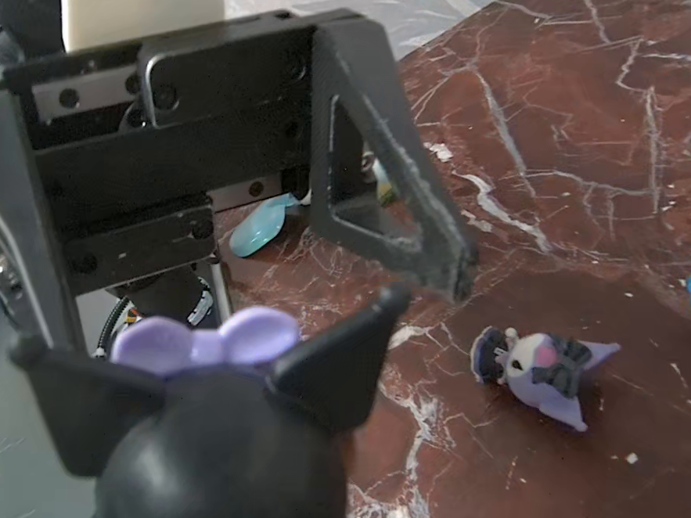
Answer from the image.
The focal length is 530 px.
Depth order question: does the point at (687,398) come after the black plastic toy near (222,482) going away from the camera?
yes
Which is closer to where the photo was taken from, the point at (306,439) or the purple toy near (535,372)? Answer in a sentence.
The point at (306,439) is nearer the lens.
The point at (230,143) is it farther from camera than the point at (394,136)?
yes
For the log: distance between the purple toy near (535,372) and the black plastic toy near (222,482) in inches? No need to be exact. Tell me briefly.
Approximately 11 in.
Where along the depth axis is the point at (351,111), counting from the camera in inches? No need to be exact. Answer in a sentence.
I'd estimate 6 in.
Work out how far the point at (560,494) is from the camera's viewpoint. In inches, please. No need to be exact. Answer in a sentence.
It's 12 in away.
